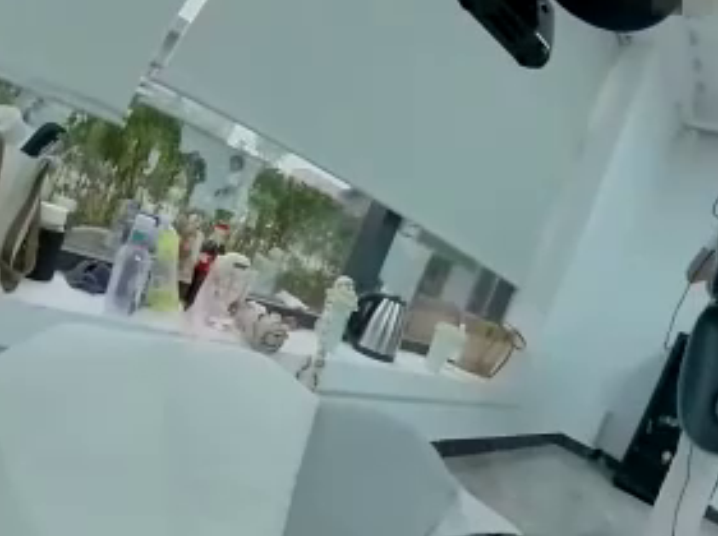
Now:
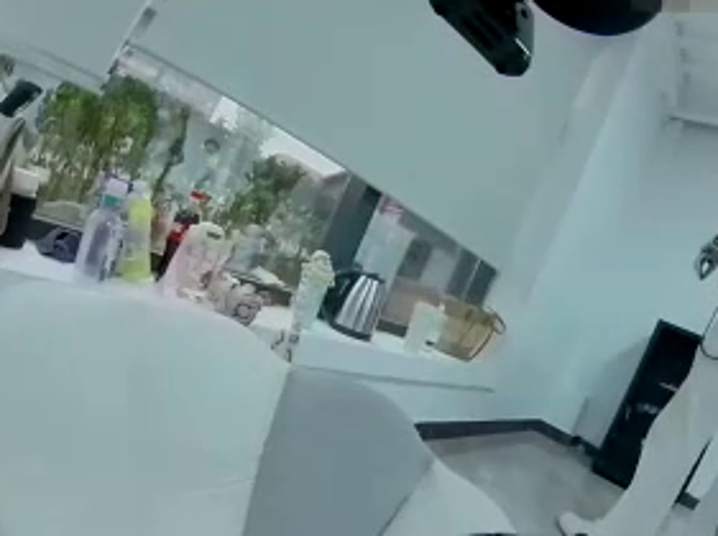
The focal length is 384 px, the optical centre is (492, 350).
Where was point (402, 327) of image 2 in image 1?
[424, 346]
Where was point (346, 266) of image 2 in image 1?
[368, 289]
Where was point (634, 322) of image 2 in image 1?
[654, 334]
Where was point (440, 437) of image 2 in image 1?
[462, 454]
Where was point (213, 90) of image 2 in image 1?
[230, 119]
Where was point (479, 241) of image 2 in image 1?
[497, 258]
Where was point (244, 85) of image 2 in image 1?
[259, 114]
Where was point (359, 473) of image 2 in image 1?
[387, 502]
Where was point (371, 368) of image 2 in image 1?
[395, 390]
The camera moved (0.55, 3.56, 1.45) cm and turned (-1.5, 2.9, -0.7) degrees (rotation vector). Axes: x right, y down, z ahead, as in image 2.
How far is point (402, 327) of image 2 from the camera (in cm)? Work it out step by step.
Same point in image 1: (424, 346)
Lens distortion: small
Without the rotation = (424, 346) rotated by (1.5, -2.9, 0.7) degrees = (404, 335)
Shift in y = 335 − 327 = 8 px, too small to triangulate
Depth ≈ 210.7 cm
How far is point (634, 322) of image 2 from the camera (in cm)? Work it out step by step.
Same point in image 1: (654, 334)
Lens distortion: small
Without the rotation = (654, 334) rotated by (1.5, -2.9, 0.7) degrees = (632, 326)
Shift in y = 326 − 322 = 4 px, too small to triangulate
Depth ≈ 309.7 cm
